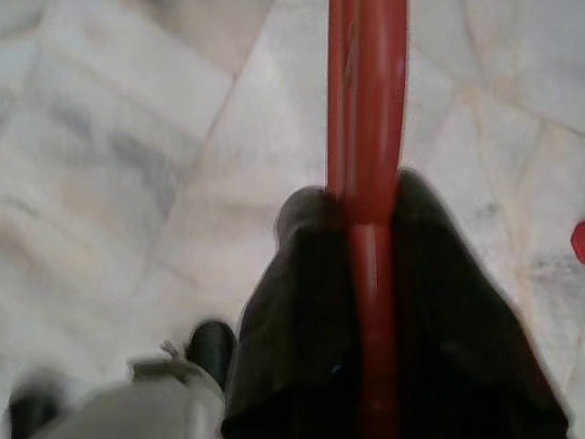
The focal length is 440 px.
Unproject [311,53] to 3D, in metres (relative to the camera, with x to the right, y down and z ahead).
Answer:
(0.029, -0.256, 0.664)

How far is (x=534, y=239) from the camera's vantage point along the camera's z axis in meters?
0.670

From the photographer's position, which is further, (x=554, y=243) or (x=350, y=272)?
(x=554, y=243)

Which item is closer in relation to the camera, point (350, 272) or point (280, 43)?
point (350, 272)

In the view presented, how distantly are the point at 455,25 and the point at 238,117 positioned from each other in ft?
1.245

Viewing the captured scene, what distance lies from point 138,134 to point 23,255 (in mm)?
235

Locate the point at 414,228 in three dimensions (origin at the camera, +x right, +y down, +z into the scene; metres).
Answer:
(0.019, 0.001, 0.068)

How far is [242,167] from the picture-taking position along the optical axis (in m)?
0.647

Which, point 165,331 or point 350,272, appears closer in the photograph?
point 350,272

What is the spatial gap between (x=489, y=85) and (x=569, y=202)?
22.4 cm

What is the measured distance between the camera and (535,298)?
26.23 inches

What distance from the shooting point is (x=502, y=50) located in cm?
68.8

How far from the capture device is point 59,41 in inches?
25.65

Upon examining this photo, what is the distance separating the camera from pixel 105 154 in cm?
64.2

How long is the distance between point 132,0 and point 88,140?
226mm

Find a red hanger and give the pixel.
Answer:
(364, 78)

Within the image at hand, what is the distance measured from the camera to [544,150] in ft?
2.228

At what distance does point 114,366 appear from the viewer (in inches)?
24.48
